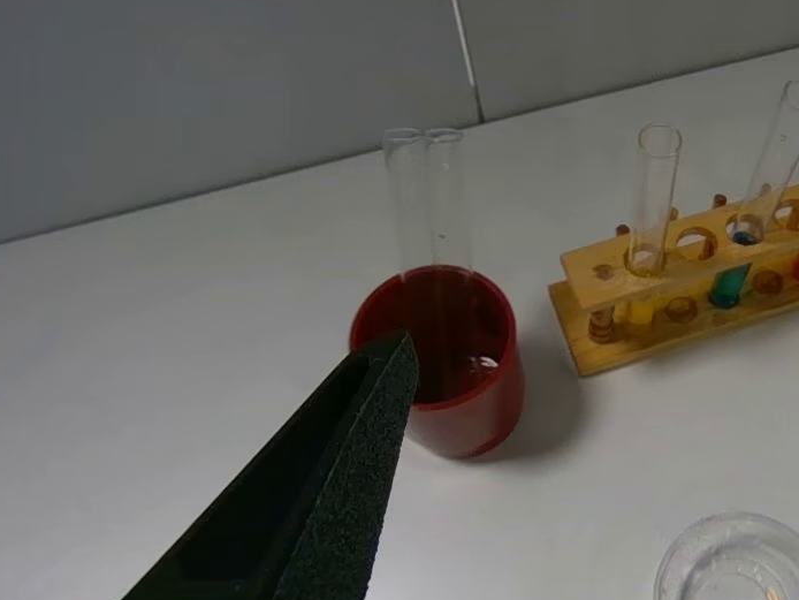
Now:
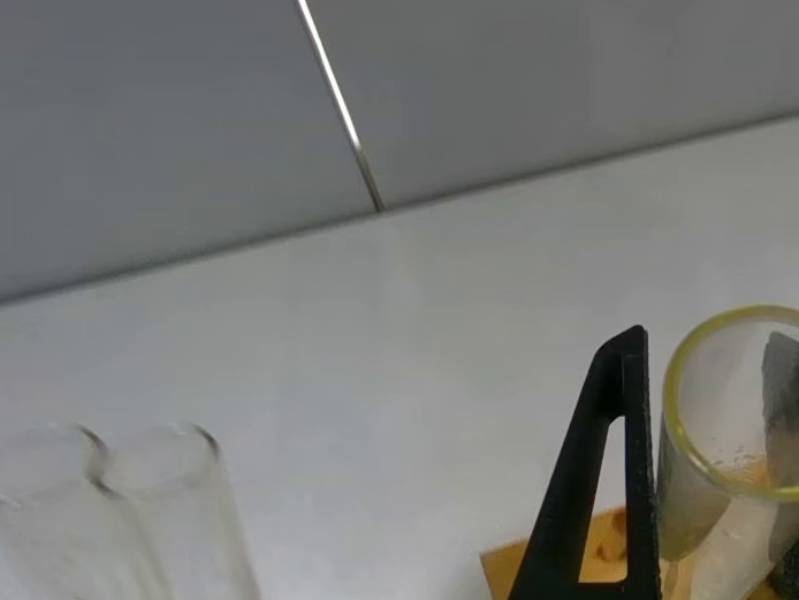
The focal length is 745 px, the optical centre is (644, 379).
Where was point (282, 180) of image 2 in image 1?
[433, 99]
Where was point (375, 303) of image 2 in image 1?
[483, 172]
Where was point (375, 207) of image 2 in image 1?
[480, 120]
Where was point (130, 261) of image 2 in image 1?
[345, 152]
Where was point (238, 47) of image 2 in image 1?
[424, 18]
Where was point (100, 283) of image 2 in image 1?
[327, 166]
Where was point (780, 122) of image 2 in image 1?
[726, 66]
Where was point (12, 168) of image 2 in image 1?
[306, 88]
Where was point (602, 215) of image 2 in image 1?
[615, 122]
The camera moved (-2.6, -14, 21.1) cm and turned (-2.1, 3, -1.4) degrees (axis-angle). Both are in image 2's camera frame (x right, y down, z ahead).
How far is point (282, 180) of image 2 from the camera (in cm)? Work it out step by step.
In image 1: (433, 99)
Lens distortion: small
With the camera's turn undone = (433, 99) rotated by (2.1, -3, 1.4) degrees = (394, 57)
Disparity in y = 57 - 180 = -123 px
Pixels from centre = 57 - 379 = -322 px
Depth = (focal length * move down - pixels from centre * move ahead) / disparity = (745 * (-14) - (-322) * 21.1) / (-123) = (-10430 - (-6794.2)) / (-123) = -3635.8 / (-123) = 29.6 cm
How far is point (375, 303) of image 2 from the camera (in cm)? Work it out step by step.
In image 1: (483, 172)
Lens distortion: small
With the camera's turn undone = (483, 172) rotated by (2.1, -3, 1.4) degrees = (445, 135)
Disparity in y = 135 - 303 = -168 px
Pixels from centre = 135 - 379 = -244 px
Depth = (focal length * move down - pixels from centre * move ahead) / disparity = (745 * (-14) - (-244) * 21.1) / (-168) = (-10430 - (-5148.4)) / (-168) = -5281.6 / (-168) = 31.4 cm
